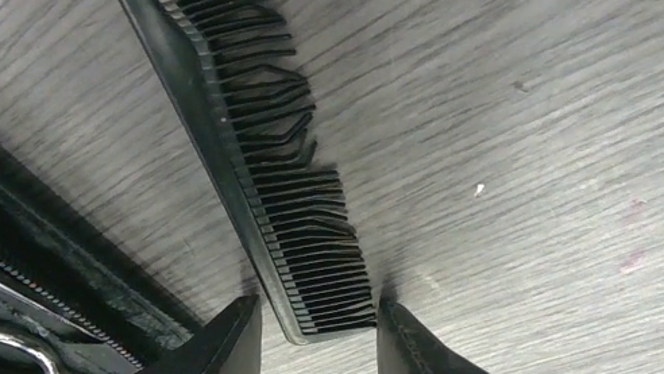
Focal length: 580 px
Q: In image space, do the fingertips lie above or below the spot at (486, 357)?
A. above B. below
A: A
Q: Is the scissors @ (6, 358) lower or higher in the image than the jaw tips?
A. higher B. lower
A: B
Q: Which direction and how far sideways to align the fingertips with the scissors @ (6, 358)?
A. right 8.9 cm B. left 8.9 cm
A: B
